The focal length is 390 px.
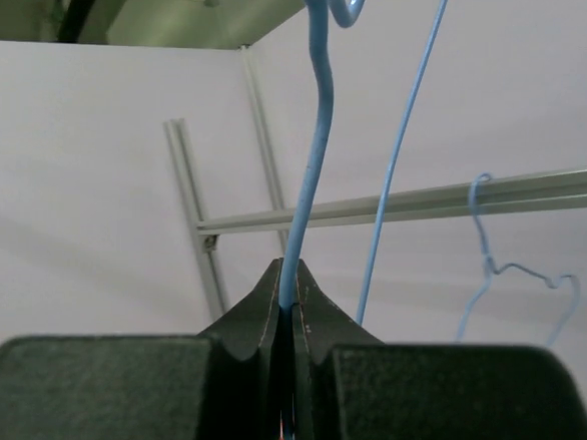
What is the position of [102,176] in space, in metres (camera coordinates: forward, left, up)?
(0.827, 0.408, 0.092)

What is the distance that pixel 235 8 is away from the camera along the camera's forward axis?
2.794 m

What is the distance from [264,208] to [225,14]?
2389 mm

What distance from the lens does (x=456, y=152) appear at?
71.9 centimetres

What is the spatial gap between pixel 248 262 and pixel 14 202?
532 millimetres

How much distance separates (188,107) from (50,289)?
0.508 m

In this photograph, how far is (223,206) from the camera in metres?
1.000

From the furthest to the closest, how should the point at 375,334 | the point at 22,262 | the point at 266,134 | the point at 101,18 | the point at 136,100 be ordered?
1. the point at 101,18
2. the point at 266,134
3. the point at 375,334
4. the point at 136,100
5. the point at 22,262

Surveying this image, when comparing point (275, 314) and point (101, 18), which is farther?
point (101, 18)

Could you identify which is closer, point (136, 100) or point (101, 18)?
point (136, 100)

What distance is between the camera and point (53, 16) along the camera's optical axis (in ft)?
12.275

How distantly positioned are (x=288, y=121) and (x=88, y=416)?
3.319 feet

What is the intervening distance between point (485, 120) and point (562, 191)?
0.394 m

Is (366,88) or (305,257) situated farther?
(305,257)

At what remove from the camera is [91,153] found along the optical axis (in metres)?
0.818

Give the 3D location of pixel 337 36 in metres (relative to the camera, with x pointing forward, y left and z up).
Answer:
(0.855, -0.095, 0.400)

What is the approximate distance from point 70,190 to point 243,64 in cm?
55.6

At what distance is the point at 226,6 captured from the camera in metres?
2.865

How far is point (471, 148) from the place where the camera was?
2.292 feet

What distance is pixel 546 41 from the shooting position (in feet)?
1.938

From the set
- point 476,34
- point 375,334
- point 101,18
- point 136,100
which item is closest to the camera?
point 476,34

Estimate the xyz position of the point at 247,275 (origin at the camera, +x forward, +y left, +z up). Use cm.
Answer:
(103.1, 12.0, -14.6)

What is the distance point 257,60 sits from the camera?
3.447ft
